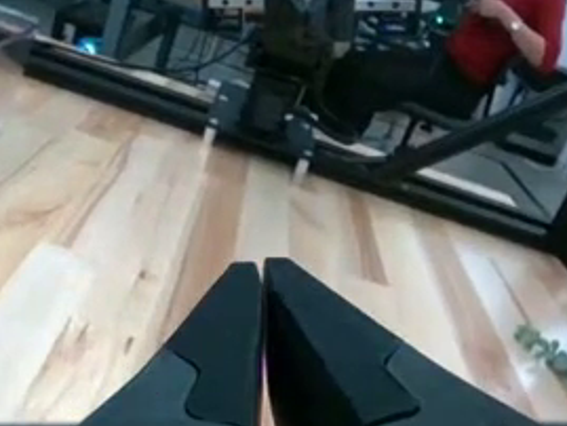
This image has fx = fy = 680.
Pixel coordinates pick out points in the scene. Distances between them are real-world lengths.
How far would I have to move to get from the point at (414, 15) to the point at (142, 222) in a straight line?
about 11.7 inches
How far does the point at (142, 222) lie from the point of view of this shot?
about 20.5 inches
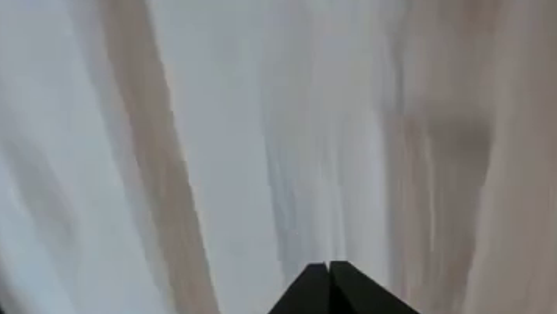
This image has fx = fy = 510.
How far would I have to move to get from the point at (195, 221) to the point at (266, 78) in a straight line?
about 3.7 inches
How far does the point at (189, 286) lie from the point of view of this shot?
about 11.4 inches
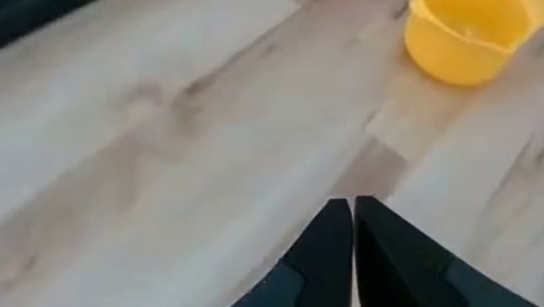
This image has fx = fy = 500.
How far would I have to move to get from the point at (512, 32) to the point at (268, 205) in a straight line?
about 7.6 inches
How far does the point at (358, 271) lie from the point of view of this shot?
about 3.6 inches
